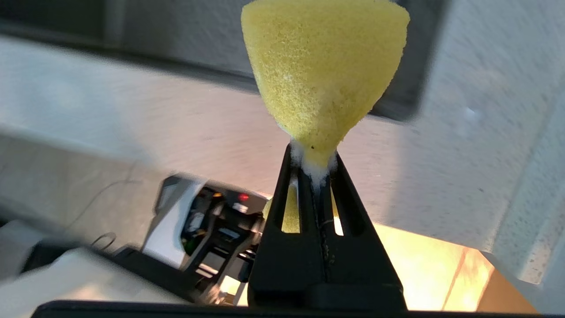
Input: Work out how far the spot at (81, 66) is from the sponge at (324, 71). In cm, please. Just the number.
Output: 32.8
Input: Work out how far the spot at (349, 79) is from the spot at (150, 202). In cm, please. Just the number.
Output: 146.6
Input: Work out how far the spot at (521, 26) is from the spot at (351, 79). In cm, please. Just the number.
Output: 24.5
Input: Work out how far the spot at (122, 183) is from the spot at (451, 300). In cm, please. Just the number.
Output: 163.3
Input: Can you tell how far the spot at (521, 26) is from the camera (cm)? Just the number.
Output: 23.6
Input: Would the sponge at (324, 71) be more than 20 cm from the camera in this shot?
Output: no
